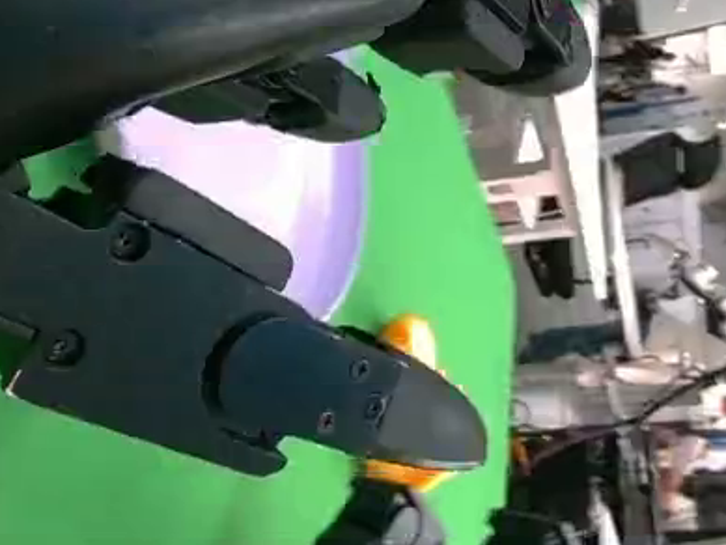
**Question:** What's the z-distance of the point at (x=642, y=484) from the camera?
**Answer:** 3105 millimetres

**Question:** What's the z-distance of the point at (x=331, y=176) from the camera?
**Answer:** 390 millimetres

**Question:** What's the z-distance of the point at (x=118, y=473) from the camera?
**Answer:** 256 millimetres

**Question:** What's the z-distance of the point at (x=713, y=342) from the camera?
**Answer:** 2544 millimetres

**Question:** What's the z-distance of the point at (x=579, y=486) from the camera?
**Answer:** 2893 millimetres

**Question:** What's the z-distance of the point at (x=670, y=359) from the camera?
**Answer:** 2689 millimetres

